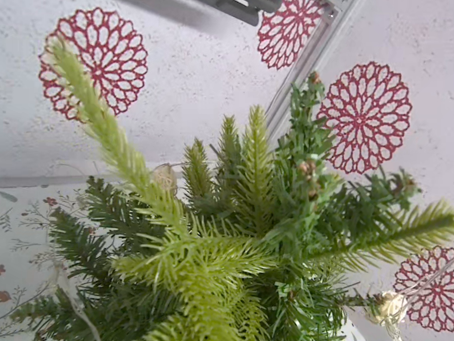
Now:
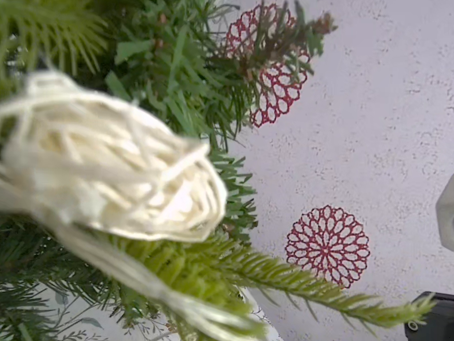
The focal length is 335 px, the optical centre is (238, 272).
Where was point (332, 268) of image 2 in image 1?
[446, 307]
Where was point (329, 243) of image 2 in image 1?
[441, 282]
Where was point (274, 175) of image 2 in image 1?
hidden
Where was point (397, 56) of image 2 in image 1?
out of view
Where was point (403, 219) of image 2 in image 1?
out of view
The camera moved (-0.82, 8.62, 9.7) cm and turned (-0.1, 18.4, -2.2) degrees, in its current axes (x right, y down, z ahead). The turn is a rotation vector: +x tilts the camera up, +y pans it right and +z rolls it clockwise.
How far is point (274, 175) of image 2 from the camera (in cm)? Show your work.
In image 1: hidden, so can't triangulate
Depth ≈ 72.2 cm
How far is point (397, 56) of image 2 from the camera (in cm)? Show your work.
In image 1: out of view, so can't triangulate
Depth ≈ 57.9 cm
